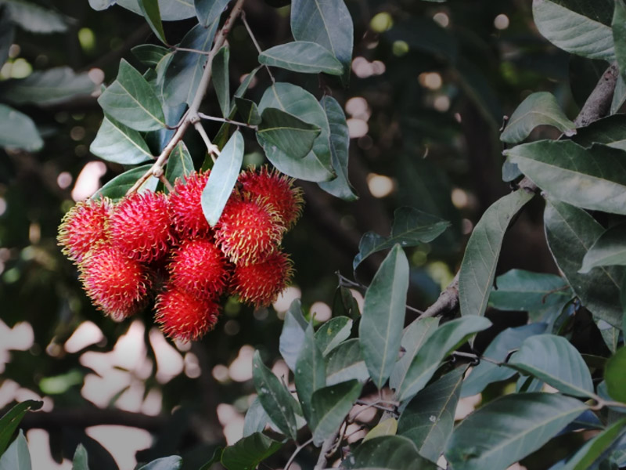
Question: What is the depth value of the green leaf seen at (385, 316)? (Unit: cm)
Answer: 59.3 cm

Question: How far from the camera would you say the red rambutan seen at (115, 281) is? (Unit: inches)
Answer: 27.8 in

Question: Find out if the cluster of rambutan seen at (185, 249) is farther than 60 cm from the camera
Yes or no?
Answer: yes

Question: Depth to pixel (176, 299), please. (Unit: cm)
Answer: 72.2 cm

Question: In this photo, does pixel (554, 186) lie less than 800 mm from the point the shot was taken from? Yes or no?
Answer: yes

